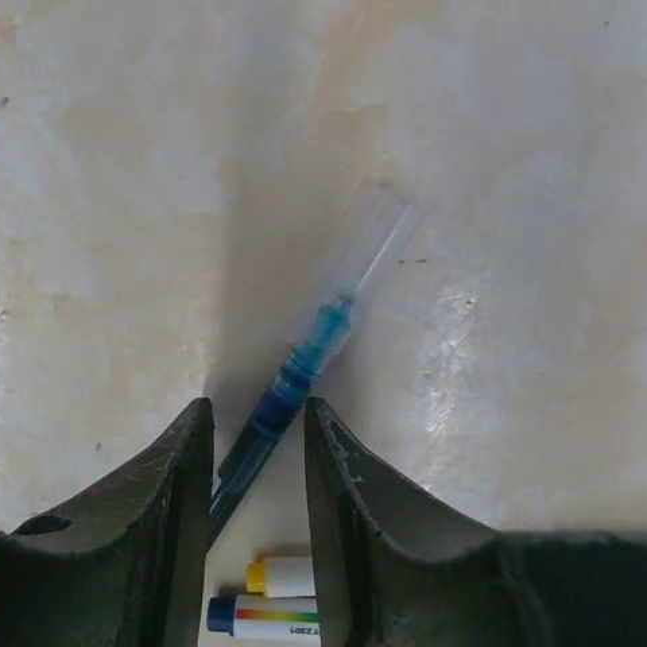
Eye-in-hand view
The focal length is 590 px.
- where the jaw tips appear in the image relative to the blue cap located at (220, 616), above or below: Above.
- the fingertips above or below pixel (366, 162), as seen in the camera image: Below.
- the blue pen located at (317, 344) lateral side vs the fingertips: Right.
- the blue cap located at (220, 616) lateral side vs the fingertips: Left.
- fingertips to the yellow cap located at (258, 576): 5 cm.
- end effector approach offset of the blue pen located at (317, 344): 1 cm.
